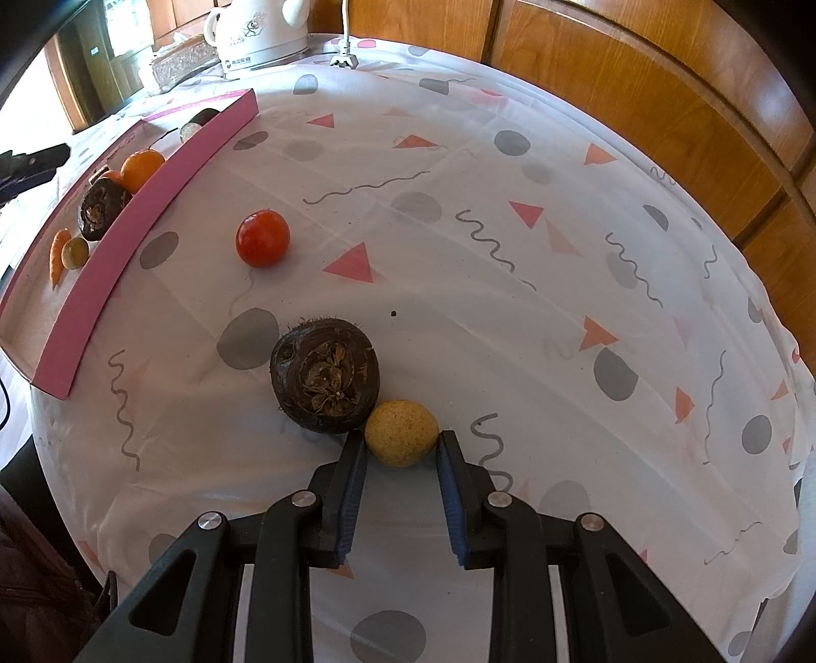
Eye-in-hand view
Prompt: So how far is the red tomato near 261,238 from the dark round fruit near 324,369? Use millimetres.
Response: around 76 millimetres

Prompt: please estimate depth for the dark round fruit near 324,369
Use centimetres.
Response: around 10.8 centimetres

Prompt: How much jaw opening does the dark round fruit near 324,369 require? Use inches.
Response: around 1.6 inches

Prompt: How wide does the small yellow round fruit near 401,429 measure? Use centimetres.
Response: around 2.5 centimetres

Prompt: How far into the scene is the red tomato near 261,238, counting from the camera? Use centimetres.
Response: around 13.1 centimetres

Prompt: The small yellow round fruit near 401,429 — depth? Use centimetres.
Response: around 10.6 centimetres

